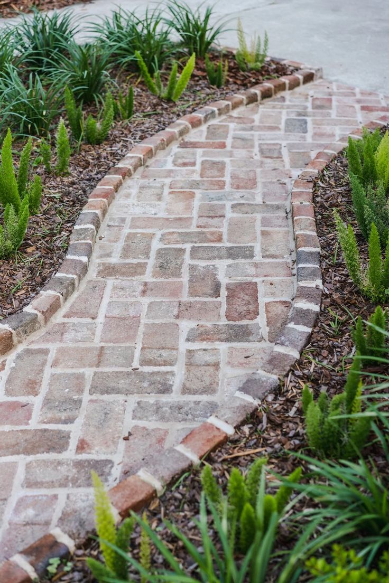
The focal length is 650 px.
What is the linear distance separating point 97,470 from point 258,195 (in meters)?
2.42

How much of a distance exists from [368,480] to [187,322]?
1.58m

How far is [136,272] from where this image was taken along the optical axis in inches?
144

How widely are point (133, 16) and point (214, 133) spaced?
1469mm

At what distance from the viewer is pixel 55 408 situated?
2.80 meters

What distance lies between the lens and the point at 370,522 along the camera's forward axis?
6.04ft

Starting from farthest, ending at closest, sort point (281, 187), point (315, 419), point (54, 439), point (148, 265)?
1. point (281, 187)
2. point (148, 265)
3. point (54, 439)
4. point (315, 419)

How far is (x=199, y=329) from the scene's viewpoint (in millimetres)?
3236

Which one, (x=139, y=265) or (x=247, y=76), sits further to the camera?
(x=247, y=76)

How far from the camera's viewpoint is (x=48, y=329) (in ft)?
10.7

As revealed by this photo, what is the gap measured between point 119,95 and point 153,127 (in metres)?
0.35

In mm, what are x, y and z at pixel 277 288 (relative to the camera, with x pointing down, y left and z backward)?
(-19, -448, -3496)

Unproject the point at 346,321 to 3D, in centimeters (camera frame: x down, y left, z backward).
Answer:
(14, -72, -307)

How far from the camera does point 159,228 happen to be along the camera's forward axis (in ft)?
13.2

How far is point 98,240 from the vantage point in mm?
3938

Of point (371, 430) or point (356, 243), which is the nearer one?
point (371, 430)

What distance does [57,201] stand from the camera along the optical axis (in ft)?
13.7

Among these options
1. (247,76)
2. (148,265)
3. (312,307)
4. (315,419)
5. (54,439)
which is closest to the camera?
(315,419)

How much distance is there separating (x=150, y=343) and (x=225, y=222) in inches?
47.4

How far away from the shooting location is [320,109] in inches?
219

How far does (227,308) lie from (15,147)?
7.50 feet

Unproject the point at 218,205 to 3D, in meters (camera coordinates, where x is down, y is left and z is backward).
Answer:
(-0.56, -0.15, -4.25)
